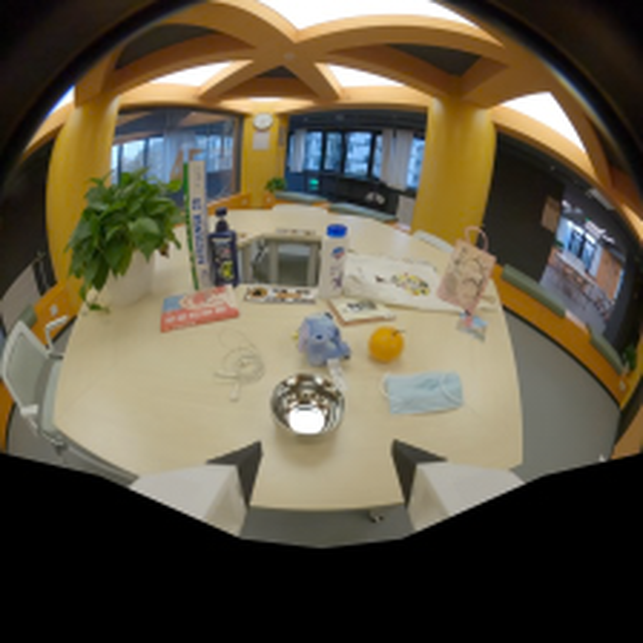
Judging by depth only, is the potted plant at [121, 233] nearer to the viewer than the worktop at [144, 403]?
no

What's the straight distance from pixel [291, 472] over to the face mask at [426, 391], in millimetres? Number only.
287

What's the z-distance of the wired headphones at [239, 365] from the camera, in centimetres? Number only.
47.9

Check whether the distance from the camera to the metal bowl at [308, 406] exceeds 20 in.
no

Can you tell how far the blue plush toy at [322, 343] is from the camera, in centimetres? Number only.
45.6

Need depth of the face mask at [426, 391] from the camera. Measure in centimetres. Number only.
44.0

